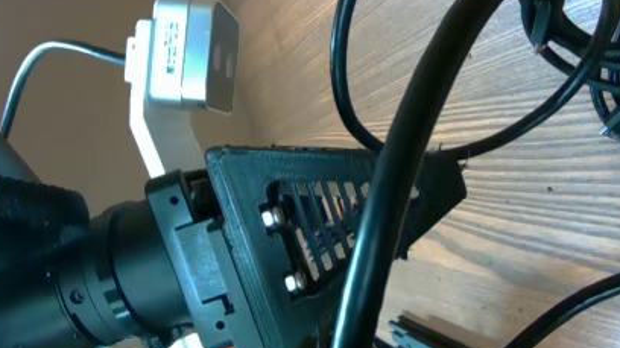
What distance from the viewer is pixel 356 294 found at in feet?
0.23

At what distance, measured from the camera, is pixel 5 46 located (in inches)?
31.29

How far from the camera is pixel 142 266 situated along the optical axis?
190mm

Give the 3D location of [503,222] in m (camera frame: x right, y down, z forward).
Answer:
(0.149, 0.037, 0.368)

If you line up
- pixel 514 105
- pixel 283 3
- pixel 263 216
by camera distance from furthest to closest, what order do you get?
pixel 283 3 → pixel 514 105 → pixel 263 216

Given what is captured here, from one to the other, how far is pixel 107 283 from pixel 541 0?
225 millimetres

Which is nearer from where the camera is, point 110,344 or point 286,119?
point 110,344

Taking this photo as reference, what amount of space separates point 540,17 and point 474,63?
0.401 ft

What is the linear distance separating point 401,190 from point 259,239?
8.3cm

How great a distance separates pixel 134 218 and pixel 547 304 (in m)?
0.30

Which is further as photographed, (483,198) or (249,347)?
(483,198)

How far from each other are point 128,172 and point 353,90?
0.49 meters

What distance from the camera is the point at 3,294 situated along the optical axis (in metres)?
0.20

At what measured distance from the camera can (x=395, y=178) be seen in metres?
0.07

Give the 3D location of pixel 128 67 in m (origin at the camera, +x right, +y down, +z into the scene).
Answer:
(-0.072, -0.043, 0.202)

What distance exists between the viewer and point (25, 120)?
79.7cm

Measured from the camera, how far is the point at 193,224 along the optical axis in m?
0.16

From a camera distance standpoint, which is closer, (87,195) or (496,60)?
(496,60)

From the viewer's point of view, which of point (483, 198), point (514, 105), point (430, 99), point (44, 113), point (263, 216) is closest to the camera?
point (430, 99)

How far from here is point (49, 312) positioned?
0.20m

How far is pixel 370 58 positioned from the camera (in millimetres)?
475

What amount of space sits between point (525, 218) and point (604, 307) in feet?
0.25

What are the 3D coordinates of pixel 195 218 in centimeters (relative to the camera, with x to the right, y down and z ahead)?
(-3.8, 1.5, 16.6)
